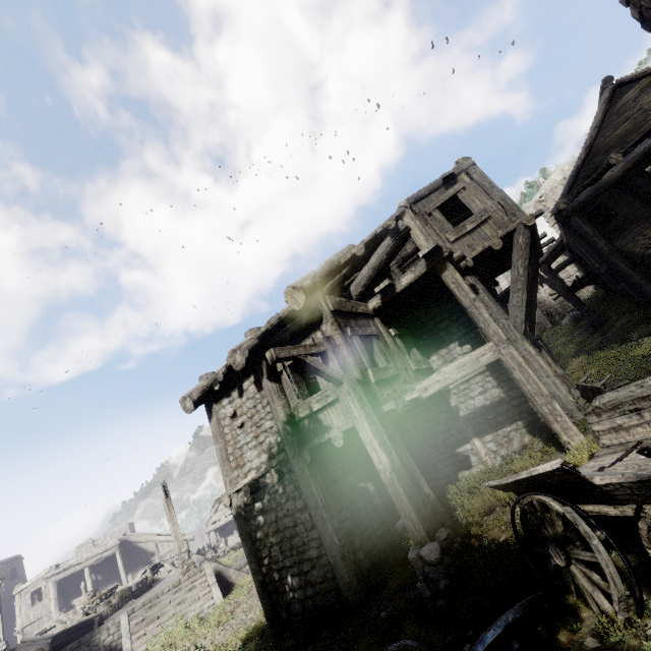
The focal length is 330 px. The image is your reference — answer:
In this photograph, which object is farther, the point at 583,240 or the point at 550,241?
the point at 583,240

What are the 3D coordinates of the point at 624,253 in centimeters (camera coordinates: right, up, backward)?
(1293, 311, -1409)

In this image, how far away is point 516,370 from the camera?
7336 millimetres

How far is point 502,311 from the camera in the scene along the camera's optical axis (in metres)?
9.67

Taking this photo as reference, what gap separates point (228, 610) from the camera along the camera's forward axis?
12.4 metres

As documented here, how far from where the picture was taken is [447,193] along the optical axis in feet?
34.9

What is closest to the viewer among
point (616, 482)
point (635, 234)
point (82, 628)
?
point (616, 482)

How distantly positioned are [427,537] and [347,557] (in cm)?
275

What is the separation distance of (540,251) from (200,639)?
1904cm

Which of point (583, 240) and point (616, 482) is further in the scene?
point (583, 240)

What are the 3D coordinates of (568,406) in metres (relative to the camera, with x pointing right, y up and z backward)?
(6.36, -2.12, -8.54)

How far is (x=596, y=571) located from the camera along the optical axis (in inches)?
143

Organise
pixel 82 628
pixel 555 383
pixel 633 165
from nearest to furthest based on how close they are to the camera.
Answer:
pixel 555 383, pixel 633 165, pixel 82 628

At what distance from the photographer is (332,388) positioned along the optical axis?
729 centimetres

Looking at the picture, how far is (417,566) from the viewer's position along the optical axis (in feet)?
15.5

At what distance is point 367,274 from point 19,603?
1460 inches

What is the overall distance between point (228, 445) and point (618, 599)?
27.4ft

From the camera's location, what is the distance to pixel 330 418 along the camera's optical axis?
7.38 metres

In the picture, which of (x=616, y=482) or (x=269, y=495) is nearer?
(x=616, y=482)

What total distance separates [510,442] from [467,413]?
133 cm

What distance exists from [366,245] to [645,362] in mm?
8470

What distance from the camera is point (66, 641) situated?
47.7 ft

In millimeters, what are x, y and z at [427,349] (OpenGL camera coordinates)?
(3398, -795, -10820)
